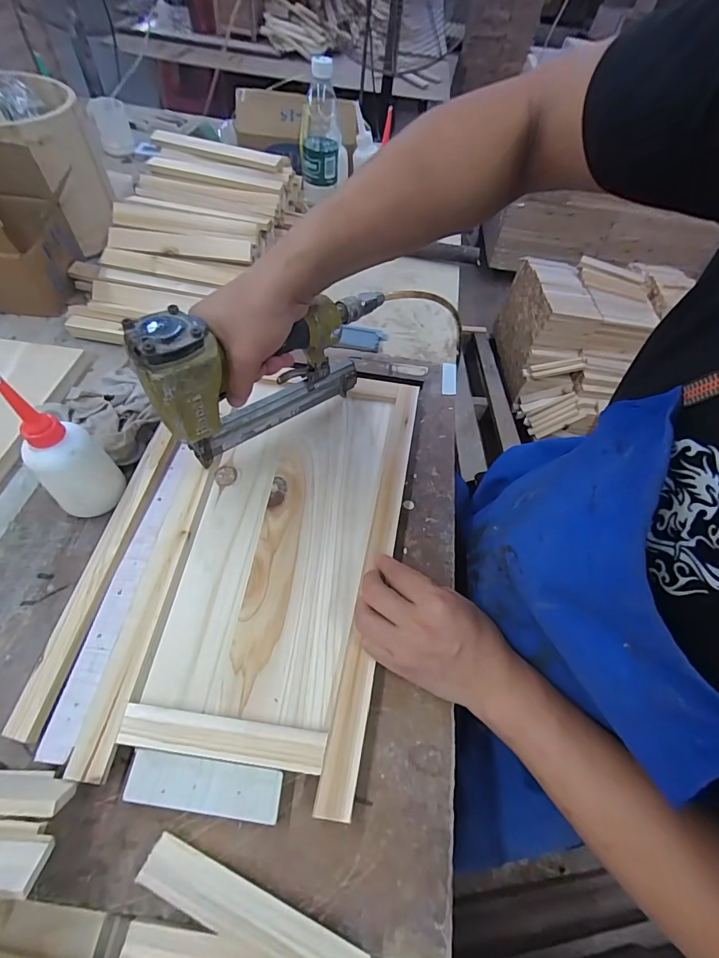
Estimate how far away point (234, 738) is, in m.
0.31
